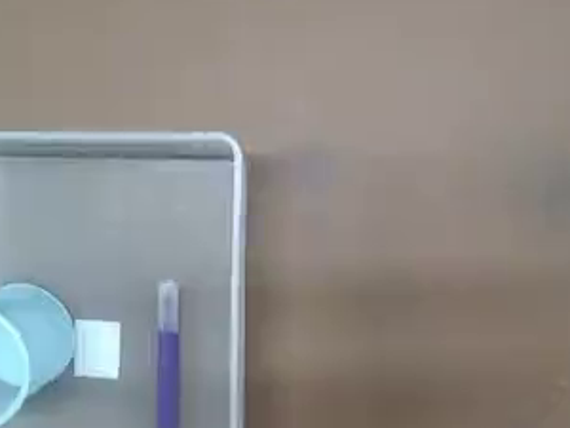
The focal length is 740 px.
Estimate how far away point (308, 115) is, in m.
0.55
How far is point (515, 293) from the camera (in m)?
0.56
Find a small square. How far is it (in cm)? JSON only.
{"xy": [97, 349], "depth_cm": 57.5}
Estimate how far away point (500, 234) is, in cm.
55.4
